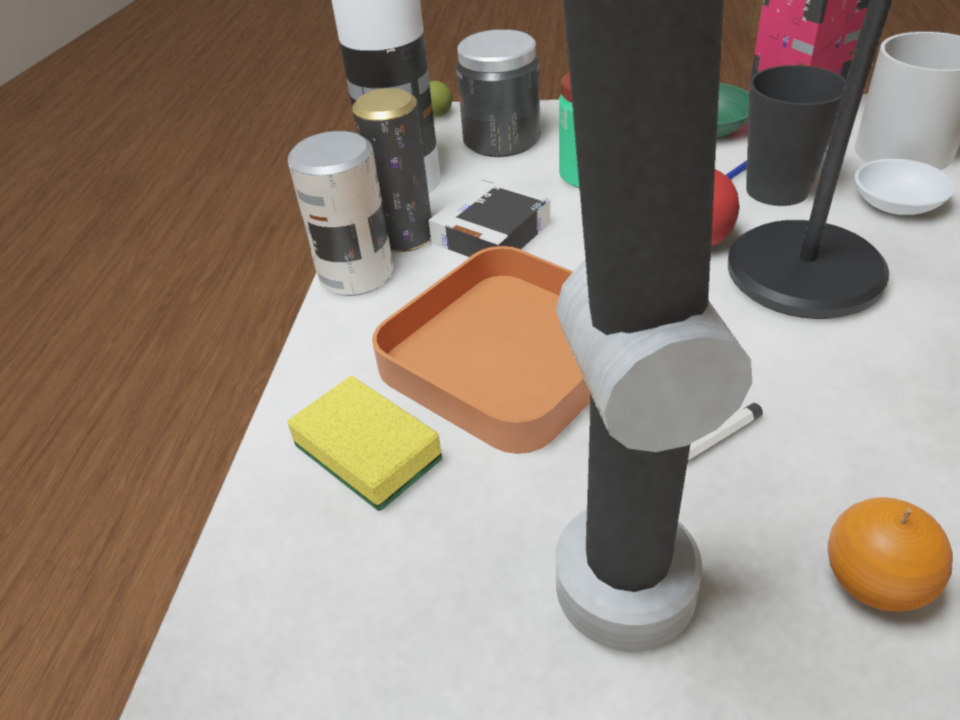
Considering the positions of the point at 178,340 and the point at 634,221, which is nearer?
the point at 634,221

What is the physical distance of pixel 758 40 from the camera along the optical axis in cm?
82.0

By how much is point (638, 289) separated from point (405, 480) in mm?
273

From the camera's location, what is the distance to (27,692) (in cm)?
116.0

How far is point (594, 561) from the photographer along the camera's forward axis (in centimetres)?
41.4

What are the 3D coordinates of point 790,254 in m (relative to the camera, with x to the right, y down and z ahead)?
(0.253, -0.086, 0.647)

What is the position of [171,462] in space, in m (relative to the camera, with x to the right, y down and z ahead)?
(-0.574, 0.191, 1.476)

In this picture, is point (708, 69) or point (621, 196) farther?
point (621, 196)

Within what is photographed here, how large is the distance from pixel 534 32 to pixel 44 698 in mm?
2603

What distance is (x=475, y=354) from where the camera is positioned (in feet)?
1.989

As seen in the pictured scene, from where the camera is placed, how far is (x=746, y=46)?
2703mm

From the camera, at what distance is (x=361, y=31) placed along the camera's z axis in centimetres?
67.7

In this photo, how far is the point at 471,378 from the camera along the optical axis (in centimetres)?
58.7

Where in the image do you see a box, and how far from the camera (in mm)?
[490, 219], 701 mm

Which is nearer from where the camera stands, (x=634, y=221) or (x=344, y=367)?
(x=634, y=221)

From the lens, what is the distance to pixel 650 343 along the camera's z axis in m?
0.288

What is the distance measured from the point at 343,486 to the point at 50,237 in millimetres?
1937

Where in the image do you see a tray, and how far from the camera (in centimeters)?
(488,351), 60.8 centimeters

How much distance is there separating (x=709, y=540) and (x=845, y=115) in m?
0.309
